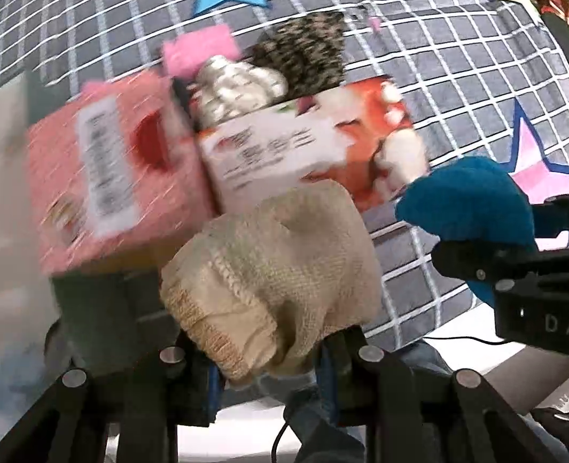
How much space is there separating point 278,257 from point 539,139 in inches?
15.07

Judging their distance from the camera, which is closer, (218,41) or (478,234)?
(478,234)

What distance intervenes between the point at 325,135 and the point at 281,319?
0.158 m

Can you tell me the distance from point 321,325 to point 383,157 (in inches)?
6.21

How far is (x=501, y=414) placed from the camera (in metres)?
0.055

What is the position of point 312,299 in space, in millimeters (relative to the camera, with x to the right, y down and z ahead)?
(7, 17, 80)

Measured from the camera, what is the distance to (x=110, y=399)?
2.60 inches

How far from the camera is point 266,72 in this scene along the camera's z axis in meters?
0.234

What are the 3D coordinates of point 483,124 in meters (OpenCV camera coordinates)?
(0.214, -0.109, 0.289)

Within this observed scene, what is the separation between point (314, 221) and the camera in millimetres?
95

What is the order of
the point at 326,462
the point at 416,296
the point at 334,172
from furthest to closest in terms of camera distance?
1. the point at 326,462
2. the point at 416,296
3. the point at 334,172

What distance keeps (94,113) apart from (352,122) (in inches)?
6.39

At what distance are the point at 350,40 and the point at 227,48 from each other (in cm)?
12.7

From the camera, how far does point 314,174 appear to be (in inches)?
8.21

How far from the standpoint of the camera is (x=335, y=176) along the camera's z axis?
0.209 meters

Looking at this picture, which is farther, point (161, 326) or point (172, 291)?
point (161, 326)

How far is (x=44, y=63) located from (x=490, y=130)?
51.5cm

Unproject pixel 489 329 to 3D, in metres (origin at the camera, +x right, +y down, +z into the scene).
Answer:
(0.606, 0.299, 0.804)

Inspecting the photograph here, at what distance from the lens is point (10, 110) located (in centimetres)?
20.7

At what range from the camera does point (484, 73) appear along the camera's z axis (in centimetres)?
29.5

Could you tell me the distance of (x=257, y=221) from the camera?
9.2 centimetres

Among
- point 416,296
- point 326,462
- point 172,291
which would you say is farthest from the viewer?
point 326,462

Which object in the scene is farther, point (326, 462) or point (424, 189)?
point (326, 462)
